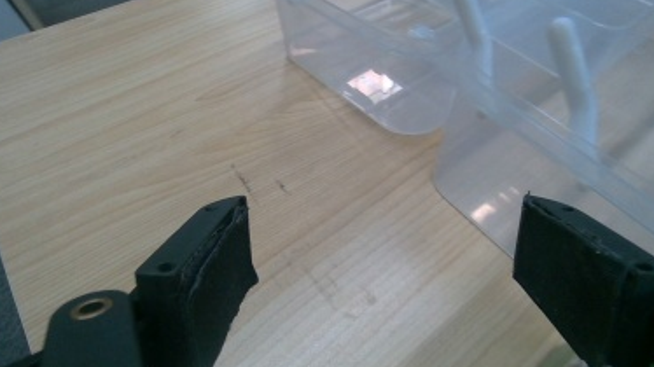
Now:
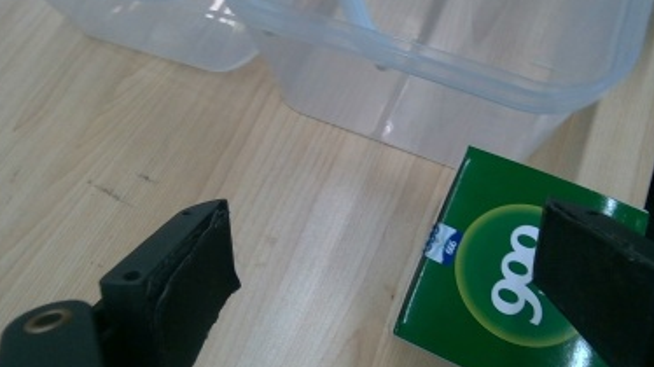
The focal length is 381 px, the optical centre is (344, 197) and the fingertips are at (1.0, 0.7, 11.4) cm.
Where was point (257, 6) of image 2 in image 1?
[486, 85]
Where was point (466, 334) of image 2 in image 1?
out of view
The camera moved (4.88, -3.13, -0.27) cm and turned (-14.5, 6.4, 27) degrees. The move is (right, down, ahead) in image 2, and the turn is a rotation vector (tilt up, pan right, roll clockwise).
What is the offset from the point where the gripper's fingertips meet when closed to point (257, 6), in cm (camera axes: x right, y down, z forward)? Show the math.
Match in image 1: (486, 85)
Lens distortion: small
Without the rotation = (486, 85) rotated by (14.5, -6.4, -27) degrees = (360, -73)
Parallax in x = 360 - 257 = 103 px
Pixels from centre = 360 - 344 = 16 px
Depth = (focal length * move right - pixels from centre * move ahead) / parallax = (381 * 4.88 - 16 * (-0.27)) / 103 = (1859.28 - (-4.32)) / 103 = 1863.6 / 103 = 18.1 cm
Right of the camera = (x - centre x) * depth / focal length = (257 - 344) * 18.1 / 381 = -4.1 cm
Down from the camera = (y - centre y) * depth / focal length = (6 - 197) * 18.1 / 381 = -9.1 cm
From the fingertips = (right, down, depth) - fingertips = (-4.1, -9.1, 18.1) - (1.0, 0.7, 11.4) = (-5.1, -9.8, 6.7) cm
Between the fingers? no
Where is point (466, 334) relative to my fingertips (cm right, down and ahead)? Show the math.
Match in image 1: out of view, so can't triangulate
Estimated depth ≈ 14.1 cm
Right of the camera = (x - centre x) * depth / focal length = (466 - 344) * 14.1 / 381 = 4.5 cm
Down from the camera = (y - centre y) * depth / focal length = (334 - 197) * 14.1 / 381 = 5.1 cm
From the fingertips = (right, down, depth) - fingertips = (4.5, 5.1, 14.1) - (1.0, 0.7, 11.4) = (3.5, 4.4, 2.7) cm
Between the fingers? no
